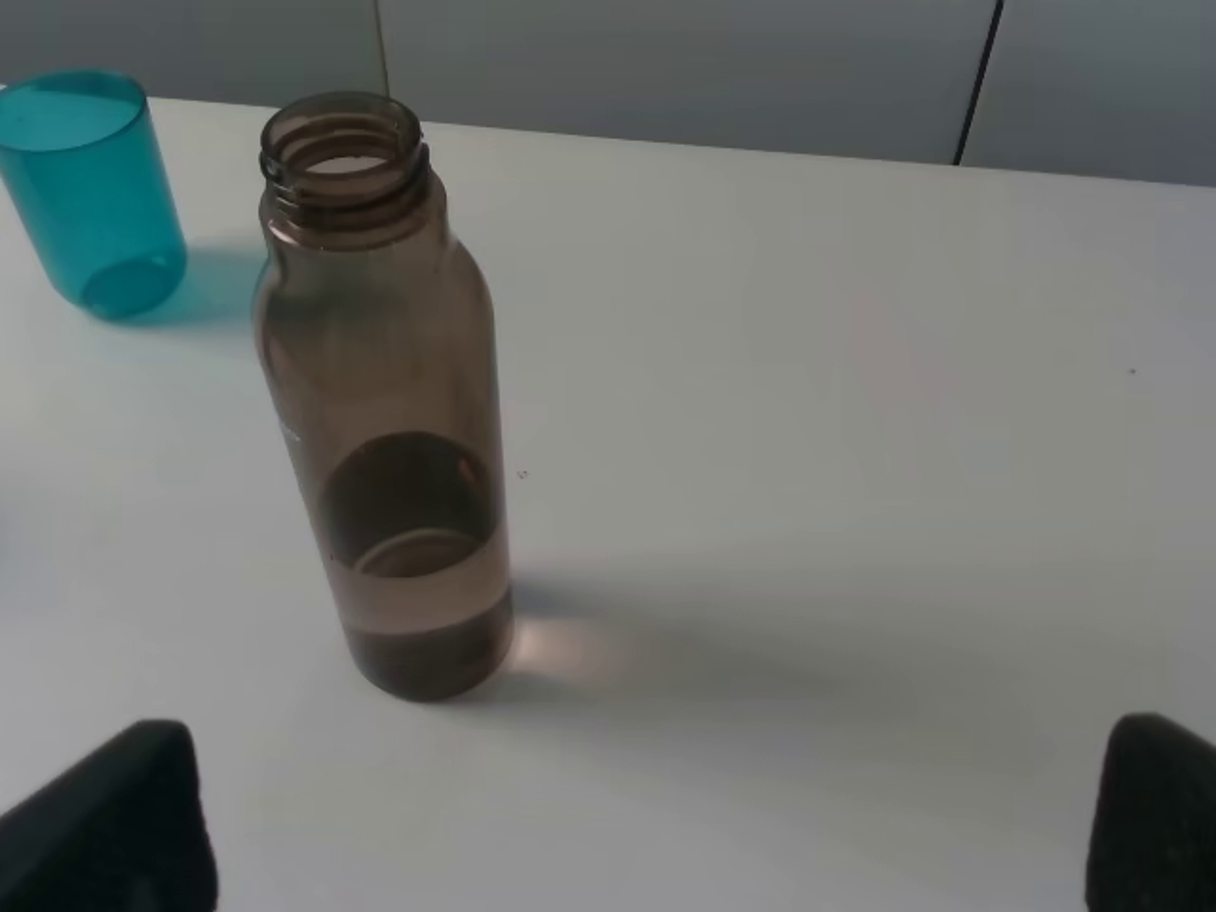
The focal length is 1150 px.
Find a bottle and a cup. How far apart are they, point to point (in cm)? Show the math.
Bottle: pixel (373, 314), depth ~ 29.8 cm
Cup: pixel (82, 170), depth ~ 50.6 cm
Gap in the image plane ~ 18.9 cm
Depth gap = 50.6 - 29.8 = 20.8 cm
Straight-line distance = sqrt(gap in the image plane**2 + depth gap**2) = sqrt(18.9**2 + 20.8**2) = 28.1 cm
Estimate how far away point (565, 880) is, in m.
0.385
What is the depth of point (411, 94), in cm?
84.1
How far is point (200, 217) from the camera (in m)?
0.615
